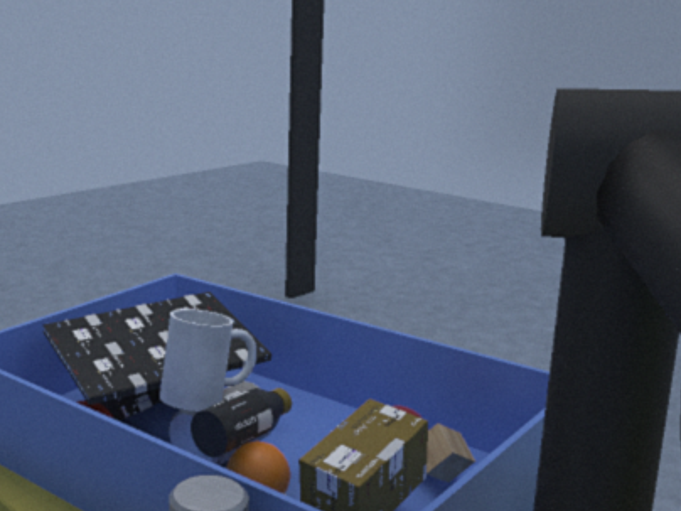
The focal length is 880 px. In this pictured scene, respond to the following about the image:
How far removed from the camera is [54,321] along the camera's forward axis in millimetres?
1107

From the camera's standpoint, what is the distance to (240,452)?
90.1 cm

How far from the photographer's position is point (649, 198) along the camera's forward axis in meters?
0.511

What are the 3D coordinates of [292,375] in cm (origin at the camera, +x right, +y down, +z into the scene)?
(-6.8, 16.5, 120.7)

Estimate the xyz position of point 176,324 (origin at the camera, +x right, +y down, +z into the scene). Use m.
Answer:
(-0.177, 0.075, 0.931)

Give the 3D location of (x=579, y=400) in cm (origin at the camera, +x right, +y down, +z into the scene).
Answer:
(15.0, 9.5, 60.2)

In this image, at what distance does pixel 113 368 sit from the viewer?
996 mm

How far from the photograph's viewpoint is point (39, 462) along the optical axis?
0.913m

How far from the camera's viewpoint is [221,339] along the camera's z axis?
93.7 centimetres

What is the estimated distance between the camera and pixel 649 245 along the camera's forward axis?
19.50 inches

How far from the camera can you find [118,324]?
1.080 m

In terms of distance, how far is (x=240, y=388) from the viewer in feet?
3.350
